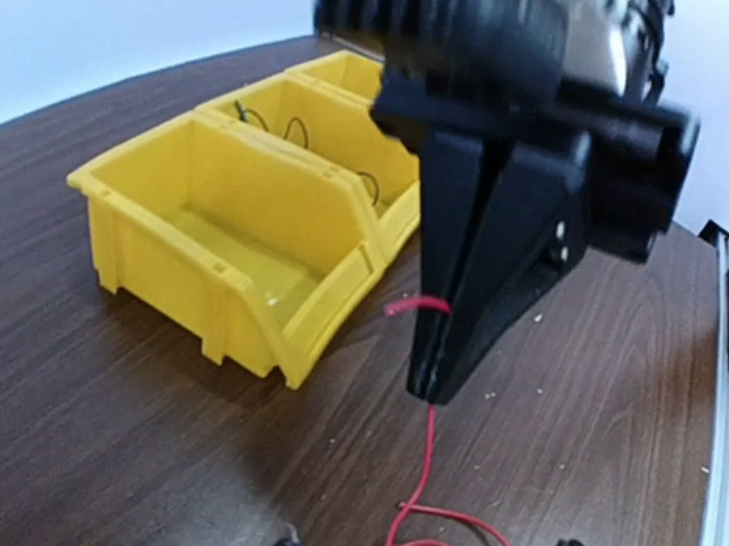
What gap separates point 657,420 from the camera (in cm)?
34.9

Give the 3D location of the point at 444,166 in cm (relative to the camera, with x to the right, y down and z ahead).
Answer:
(2.2, -3.0, 14.2)

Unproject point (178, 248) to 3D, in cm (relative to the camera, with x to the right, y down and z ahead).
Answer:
(-9.5, -1.3, 25.8)

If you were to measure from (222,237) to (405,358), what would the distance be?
0.530 feet

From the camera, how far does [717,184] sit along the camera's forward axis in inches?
24.90

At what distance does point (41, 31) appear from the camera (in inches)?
17.58

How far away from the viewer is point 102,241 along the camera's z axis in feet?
0.969

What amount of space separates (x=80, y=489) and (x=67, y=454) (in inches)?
0.84

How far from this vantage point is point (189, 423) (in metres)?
0.271

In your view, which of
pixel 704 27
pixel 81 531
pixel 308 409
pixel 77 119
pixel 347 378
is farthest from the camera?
pixel 704 27

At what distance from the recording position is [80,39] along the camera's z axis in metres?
0.494

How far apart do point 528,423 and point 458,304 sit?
8.61 inches

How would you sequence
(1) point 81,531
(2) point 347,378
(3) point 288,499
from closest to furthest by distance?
(1) point 81,531 < (3) point 288,499 < (2) point 347,378

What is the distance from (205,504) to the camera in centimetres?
23.9

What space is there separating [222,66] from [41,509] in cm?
55.8

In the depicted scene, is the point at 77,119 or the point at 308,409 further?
the point at 77,119

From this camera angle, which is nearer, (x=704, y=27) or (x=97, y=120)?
(x=97, y=120)

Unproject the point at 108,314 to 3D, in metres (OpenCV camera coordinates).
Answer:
(-0.165, 0.025, 0.310)

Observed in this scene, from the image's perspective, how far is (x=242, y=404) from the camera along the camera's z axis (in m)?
0.289

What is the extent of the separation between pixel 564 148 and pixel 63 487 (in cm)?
26.7

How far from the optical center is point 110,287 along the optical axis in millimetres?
315

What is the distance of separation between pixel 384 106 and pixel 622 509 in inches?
11.33
